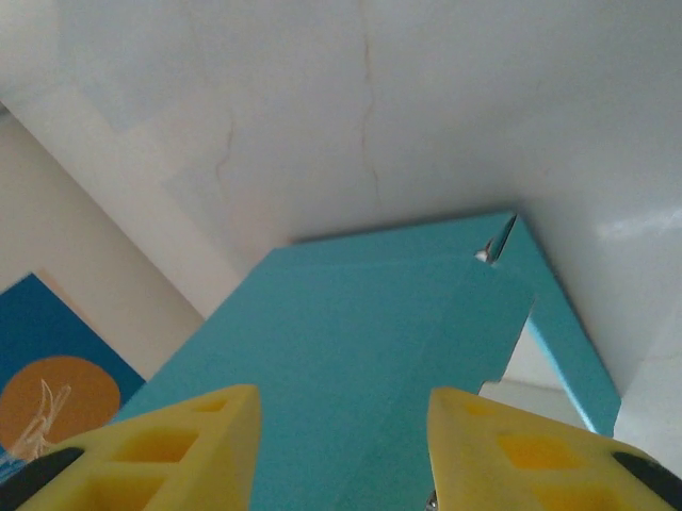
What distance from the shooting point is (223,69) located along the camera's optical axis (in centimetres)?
23.6

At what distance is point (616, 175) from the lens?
14.2 cm

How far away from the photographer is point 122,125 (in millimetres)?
379

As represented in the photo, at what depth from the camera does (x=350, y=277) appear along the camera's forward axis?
8.65 inches

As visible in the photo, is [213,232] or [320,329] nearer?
[320,329]

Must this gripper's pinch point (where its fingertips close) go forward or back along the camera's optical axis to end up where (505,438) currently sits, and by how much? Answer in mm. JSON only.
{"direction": "back", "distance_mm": 24}

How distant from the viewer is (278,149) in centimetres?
25.4

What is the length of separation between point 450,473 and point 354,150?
0.17 metres

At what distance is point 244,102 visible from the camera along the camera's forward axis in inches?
9.59

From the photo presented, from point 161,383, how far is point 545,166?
0.24 m

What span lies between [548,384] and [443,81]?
0.18 m

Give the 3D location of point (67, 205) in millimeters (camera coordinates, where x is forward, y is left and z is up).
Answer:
(688, 450, 82)

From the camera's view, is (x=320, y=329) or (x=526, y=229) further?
(x=320, y=329)

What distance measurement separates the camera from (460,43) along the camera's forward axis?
14.5cm

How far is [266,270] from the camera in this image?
30.2cm

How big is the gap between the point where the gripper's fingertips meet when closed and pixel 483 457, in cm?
3.8

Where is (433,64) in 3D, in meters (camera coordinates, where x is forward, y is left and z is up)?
(0.157, -0.035, 0.072)

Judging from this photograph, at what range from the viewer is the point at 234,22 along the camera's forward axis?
206 mm

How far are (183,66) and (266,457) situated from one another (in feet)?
0.75

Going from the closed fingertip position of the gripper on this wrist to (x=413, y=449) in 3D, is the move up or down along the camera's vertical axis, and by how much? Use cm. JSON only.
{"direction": "down", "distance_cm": 2.8}

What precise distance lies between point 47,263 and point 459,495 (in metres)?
0.77

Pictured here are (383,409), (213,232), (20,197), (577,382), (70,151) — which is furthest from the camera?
(20,197)

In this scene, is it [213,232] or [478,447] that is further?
[213,232]

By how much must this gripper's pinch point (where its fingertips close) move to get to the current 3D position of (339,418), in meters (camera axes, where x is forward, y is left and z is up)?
(0.051, 0.001, -0.023)

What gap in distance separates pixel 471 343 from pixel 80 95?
1.392ft

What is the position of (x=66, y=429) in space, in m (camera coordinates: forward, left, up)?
(0.647, 0.425, -0.272)

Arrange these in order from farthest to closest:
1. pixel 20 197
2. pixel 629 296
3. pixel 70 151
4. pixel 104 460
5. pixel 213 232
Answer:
pixel 20 197 → pixel 70 151 → pixel 213 232 → pixel 629 296 → pixel 104 460
